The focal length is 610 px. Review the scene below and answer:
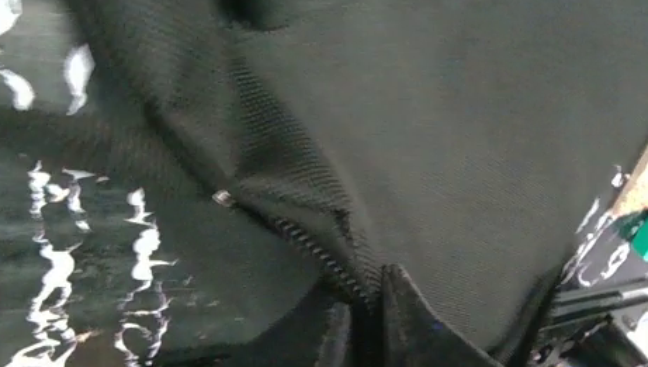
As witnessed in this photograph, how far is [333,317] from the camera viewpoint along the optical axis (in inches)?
4.01

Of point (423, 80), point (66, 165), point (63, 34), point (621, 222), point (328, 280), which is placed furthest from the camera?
point (621, 222)

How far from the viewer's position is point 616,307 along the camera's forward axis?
57.8cm

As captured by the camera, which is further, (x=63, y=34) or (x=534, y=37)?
(x=534, y=37)

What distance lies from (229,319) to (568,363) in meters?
0.418

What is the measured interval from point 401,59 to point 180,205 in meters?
0.105

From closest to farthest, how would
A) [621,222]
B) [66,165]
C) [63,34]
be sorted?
1. [63,34]
2. [66,165]
3. [621,222]

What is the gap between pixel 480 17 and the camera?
24.3cm

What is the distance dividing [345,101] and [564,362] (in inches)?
18.94

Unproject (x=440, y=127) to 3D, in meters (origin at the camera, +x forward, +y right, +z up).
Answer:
(0.258, 0.050, 0.024)

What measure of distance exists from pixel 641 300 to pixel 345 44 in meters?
0.533

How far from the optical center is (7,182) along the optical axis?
21.0 cm

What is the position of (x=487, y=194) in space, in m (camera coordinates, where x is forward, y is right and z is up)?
(0.292, 0.080, -0.005)

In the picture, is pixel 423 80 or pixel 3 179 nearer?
pixel 3 179

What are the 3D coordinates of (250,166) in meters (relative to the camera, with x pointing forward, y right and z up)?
(0.198, -0.023, 0.005)

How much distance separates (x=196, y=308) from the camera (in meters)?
0.296

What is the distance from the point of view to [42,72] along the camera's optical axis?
0.632 ft

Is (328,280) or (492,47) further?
(492,47)

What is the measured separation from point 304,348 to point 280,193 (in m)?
0.104

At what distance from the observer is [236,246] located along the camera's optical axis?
275mm

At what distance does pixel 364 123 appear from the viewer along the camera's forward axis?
232 millimetres

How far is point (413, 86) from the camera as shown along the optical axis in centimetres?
24.1

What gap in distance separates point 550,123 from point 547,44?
1.72 inches
